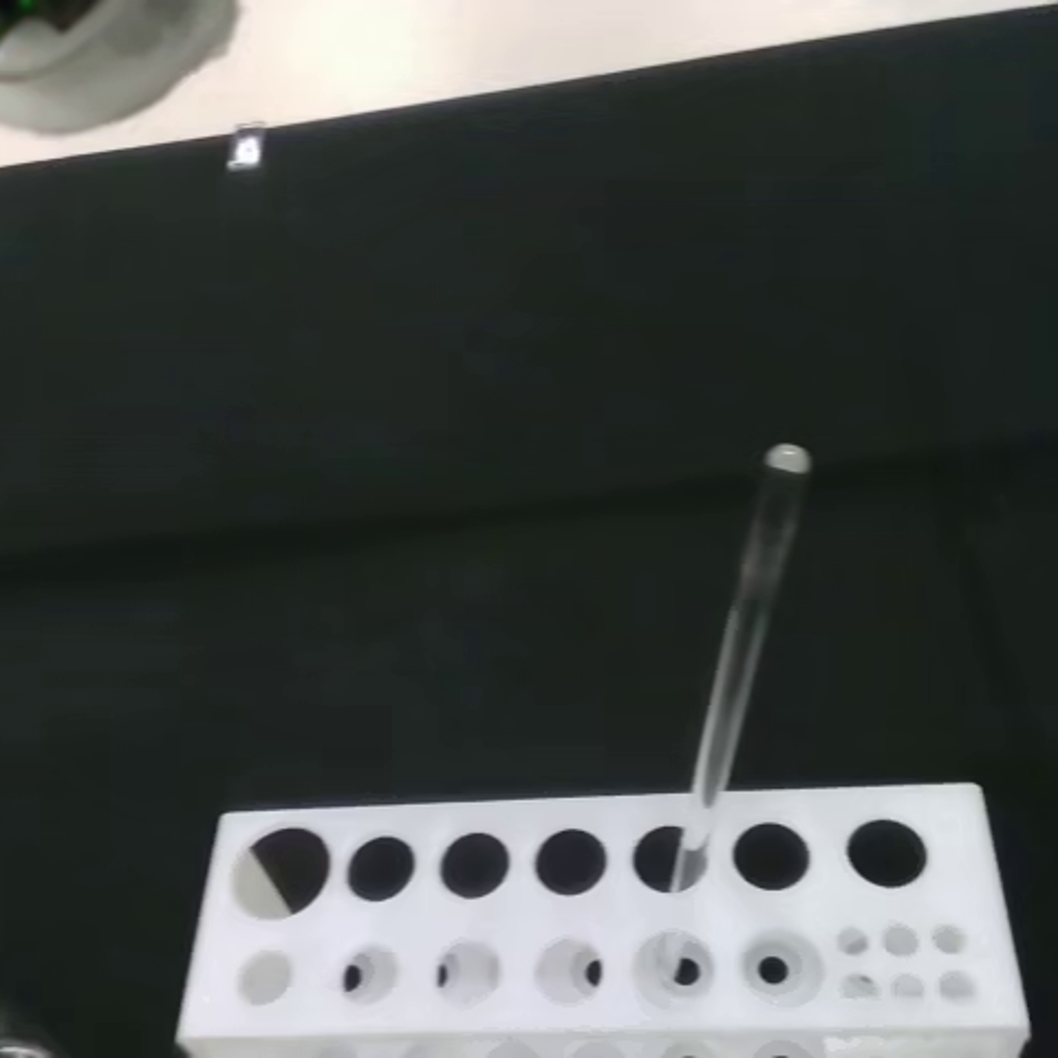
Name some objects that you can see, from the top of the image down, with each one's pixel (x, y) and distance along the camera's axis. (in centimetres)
1. glass stirring rod: [785, 468], 26.4 cm
2. white test tube rack: [871, 922], 36.5 cm

